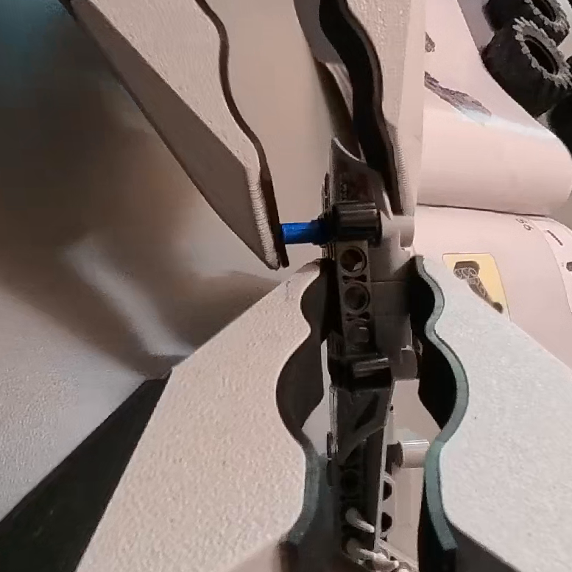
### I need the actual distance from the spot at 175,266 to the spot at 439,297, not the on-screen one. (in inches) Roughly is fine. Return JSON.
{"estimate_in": 4}

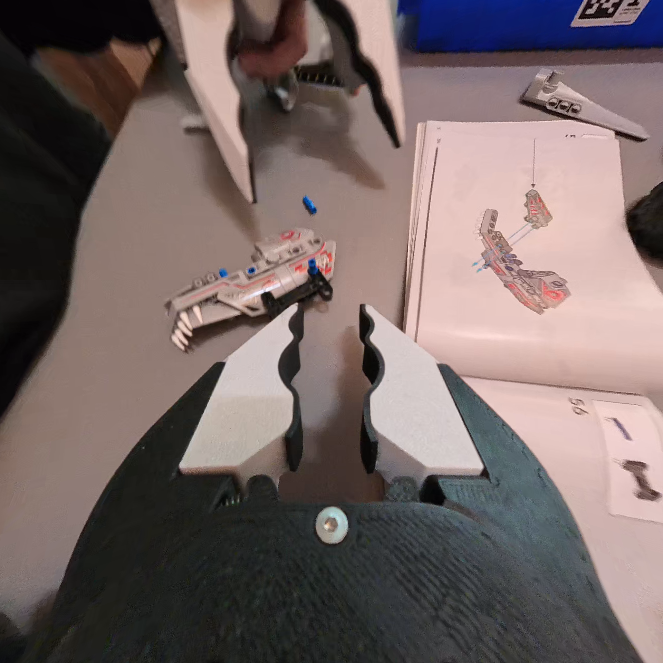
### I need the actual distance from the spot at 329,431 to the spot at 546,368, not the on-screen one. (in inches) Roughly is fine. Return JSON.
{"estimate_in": 5}

